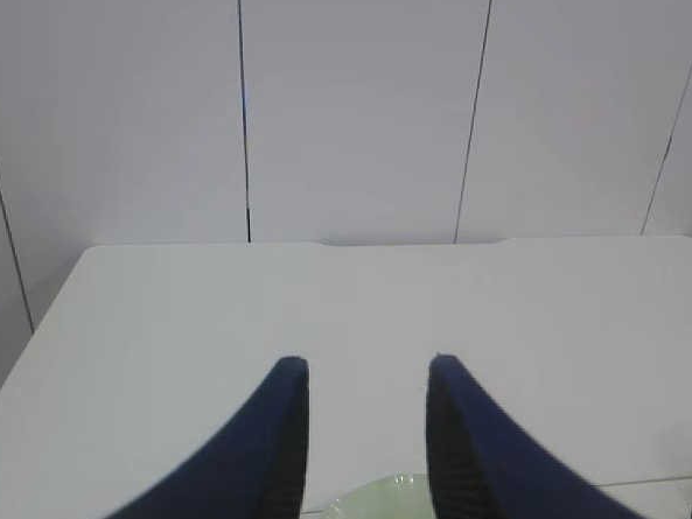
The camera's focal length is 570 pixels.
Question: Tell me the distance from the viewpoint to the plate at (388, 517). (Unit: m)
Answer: 0.514 metres.

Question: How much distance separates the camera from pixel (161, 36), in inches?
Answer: 31.9 inches.

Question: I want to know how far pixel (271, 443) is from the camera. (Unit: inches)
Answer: 3.3 inches.

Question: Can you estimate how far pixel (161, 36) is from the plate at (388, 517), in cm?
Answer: 68.2 centimetres.

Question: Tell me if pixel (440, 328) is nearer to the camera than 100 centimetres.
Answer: Yes.

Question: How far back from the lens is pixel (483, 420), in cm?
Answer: 9.1 centimetres.

